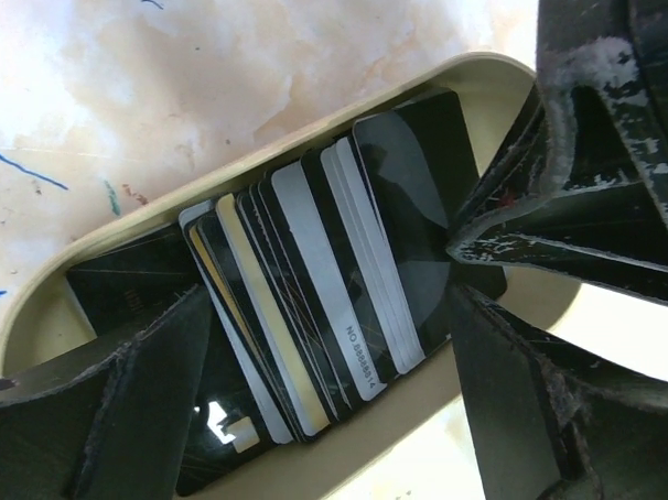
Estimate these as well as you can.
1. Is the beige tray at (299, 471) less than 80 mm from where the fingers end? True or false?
true
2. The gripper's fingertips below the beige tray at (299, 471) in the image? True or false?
false
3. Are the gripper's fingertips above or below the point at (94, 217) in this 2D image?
below
